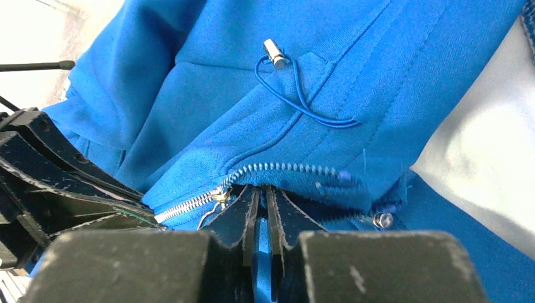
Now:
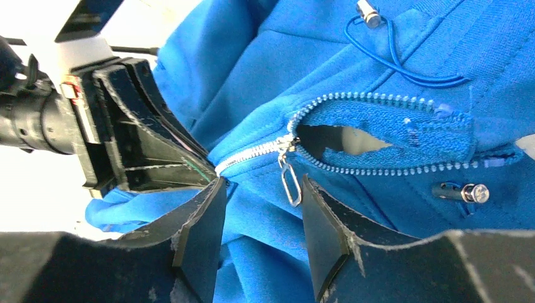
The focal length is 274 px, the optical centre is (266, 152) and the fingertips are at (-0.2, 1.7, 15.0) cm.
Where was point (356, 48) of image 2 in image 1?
[267, 90]
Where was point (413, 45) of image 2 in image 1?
[316, 88]
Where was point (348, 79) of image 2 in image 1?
[264, 119]
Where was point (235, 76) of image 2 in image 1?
[160, 106]
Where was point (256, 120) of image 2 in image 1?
[186, 173]
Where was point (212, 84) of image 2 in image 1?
[137, 114]
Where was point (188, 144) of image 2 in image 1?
[118, 193]
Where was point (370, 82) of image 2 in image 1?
[284, 122]
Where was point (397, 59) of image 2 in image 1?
[304, 101]
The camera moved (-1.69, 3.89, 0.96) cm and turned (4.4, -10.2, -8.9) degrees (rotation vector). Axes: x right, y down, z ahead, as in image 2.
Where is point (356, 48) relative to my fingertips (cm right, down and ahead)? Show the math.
In image 1: (267, 90)
Lens distortion: small
Corrected for the turn = (267, 90) rotated by (-4.4, 10.2, 8.9) degrees = (324, 115)
Parallax in y = 115 − 48 = 67 px
Pixels from centre = 115 − 152 = -37 px
Depth = (focal length × move down − pixels from centre × move ahead) / parallax = (274 × 3.89 − (-37) × 0.96) / 67 = (1065.86 − (-35.52)) / 67 = 1101.38 / 67 = 16.4 cm
Right of the camera = (x − centre x) × depth / focal length = (356 − 266) × 16.4 / 274 = 5.4 cm
Down from the camera = (y − centre y) × depth / focal length = (48 − 152) × 16.4 / 274 = -6.2 cm
Offset = (right, down, depth) − fingertips = (5.4, -6.2, 16.4) − (-0.2, 1.7, 15.0) = (5.6, -7.9, 1.4) cm
Would closing now pinch that exact spot? no
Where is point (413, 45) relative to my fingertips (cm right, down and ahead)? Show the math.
In image 1: (316, 88)
Lens distortion: small
Corrected for the turn = (316, 88) rotated by (-4.4, 10.2, 8.9) degrees = (376, 120)
Parallax in y = 120 − 45 = 75 px
Pixels from centre = 120 − 152 = -32 px
Depth = (focal length × move down − pixels from centre × move ahead) / parallax = (274 × 3.89 − (-32) × 0.96) / 75 = (1065.86 − (-30.72)) / 75 = 1096.58 / 75 = 14.6 cm
Right of the camera = (x − centre x) × depth / focal length = (413 − 266) × 14.6 / 274 = 7.8 cm
Down from the camera = (y − centre y) × depth / focal length = (45 − 152) × 14.6 / 274 = -5.7 cm
Offset = (right, down, depth) − fingertips = (7.8, -5.7, 14.6) − (-0.2, 1.7, 15.0) = (8.0, -7.4, -0.4) cm
Would closing now pinch that exact spot? no
